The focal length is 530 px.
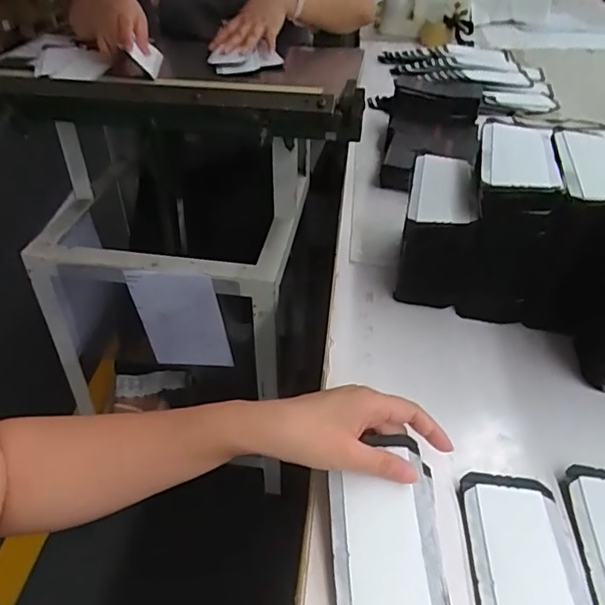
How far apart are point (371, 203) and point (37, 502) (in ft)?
1.947

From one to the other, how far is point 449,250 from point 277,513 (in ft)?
2.755

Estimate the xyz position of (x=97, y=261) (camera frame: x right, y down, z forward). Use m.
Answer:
(-0.326, -0.066, 0.841)

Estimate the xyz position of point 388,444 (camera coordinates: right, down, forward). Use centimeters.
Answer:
(6.7, 11.1, 41.2)

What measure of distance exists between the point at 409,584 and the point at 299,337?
3.509ft

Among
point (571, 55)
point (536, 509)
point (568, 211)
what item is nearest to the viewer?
point (536, 509)

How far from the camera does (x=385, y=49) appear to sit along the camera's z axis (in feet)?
4.501

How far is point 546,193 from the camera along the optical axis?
0.501m

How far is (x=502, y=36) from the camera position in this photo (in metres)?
1.625

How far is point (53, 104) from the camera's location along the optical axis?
2.563 feet

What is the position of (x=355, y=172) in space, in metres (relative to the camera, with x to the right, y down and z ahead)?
(0.084, -0.205, 0.837)

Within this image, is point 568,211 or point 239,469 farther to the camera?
point 239,469

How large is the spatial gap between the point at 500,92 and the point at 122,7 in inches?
29.21

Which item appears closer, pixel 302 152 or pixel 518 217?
pixel 518 217

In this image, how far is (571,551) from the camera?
389 millimetres

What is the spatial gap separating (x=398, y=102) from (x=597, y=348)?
628mm

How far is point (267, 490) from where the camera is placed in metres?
1.168

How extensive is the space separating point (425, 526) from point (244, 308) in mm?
766

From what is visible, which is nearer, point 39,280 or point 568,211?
point 568,211

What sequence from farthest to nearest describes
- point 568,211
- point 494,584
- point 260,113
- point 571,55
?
1. point 571,55
2. point 260,113
3. point 568,211
4. point 494,584

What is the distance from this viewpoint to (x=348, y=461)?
1.258ft

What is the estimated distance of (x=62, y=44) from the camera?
906mm

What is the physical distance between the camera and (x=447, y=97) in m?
0.909
